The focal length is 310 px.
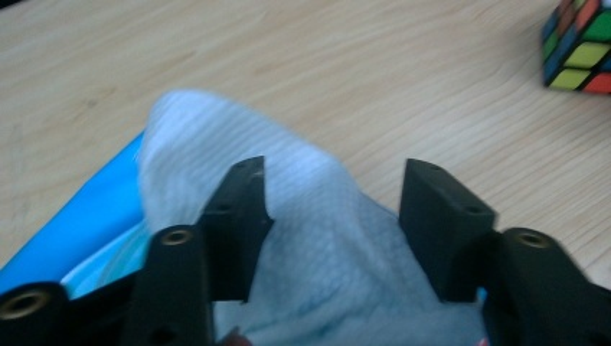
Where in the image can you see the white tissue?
(288, 216)

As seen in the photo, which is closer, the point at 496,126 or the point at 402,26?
the point at 496,126

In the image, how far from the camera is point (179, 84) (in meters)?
0.249

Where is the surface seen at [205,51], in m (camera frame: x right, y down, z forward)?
(-0.084, -0.103, 0.263)

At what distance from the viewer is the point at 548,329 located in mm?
47

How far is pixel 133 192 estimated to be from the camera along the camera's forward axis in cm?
13.2

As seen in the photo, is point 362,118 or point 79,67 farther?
point 79,67

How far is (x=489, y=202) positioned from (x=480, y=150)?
3.4cm

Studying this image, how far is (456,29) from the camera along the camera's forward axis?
23.7 centimetres

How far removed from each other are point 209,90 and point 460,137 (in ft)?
0.597

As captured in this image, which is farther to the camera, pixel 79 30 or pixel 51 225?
pixel 79 30

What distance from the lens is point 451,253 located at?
7.5 centimetres

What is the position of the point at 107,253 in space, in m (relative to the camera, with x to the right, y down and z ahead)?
(-0.074, 0.030, 0.116)

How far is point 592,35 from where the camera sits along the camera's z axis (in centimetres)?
16.9

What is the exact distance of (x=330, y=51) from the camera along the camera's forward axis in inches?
9.59

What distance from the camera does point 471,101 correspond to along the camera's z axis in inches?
8.07

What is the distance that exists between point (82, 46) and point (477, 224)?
35.4 cm

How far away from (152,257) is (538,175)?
20.0 cm
